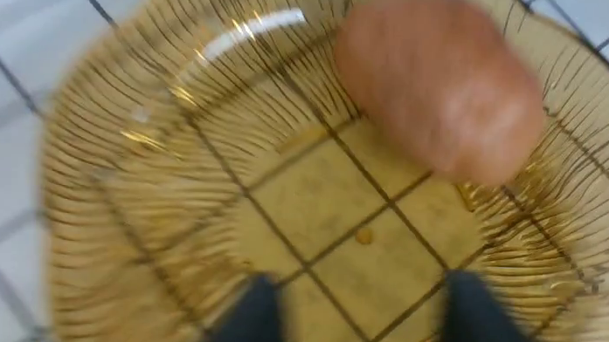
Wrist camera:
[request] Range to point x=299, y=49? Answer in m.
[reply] Approx. 0.351 meters
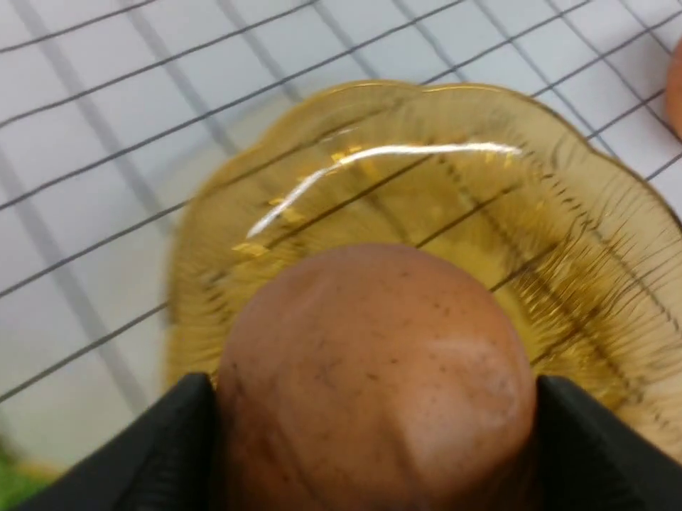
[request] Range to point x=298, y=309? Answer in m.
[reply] Approx. 0.097 meters
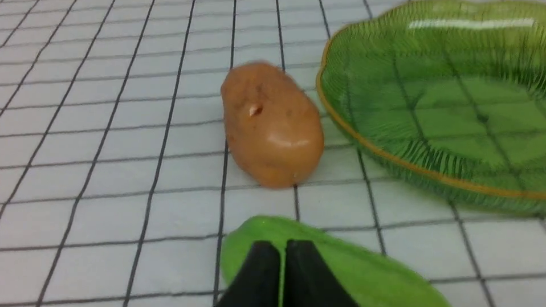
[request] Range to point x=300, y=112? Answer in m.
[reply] Approx. 0.313 meters
